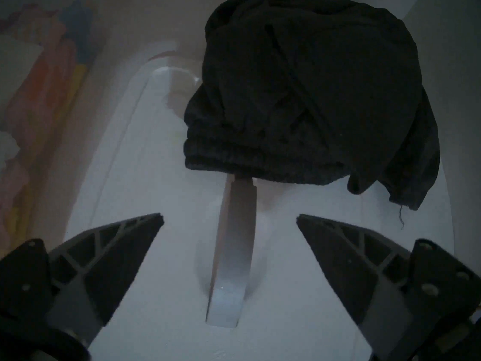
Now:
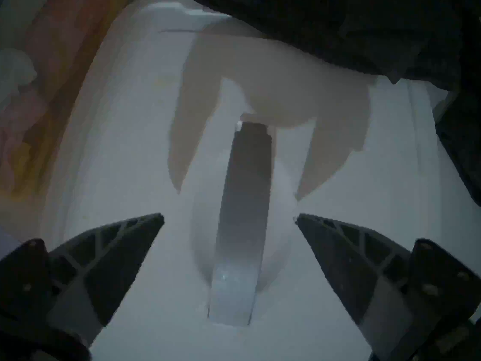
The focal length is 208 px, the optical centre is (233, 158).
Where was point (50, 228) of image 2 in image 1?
hidden
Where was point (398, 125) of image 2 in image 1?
hidden
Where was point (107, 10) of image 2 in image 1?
[70, 84]
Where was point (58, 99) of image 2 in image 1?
[36, 167]
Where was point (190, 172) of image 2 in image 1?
hidden
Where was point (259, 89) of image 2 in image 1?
hidden
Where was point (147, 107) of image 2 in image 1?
[114, 169]
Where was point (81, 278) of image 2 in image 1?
on the gripper
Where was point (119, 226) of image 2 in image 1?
on the gripper
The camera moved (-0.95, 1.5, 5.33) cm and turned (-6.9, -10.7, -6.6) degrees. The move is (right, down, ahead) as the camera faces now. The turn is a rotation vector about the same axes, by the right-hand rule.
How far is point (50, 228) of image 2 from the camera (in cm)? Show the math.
Same point in image 1: hidden, so can't triangulate
Depth ≈ 13.8 cm
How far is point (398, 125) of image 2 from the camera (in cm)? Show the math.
Same point in image 1: hidden, so can't triangulate
Depth ≈ 14.9 cm
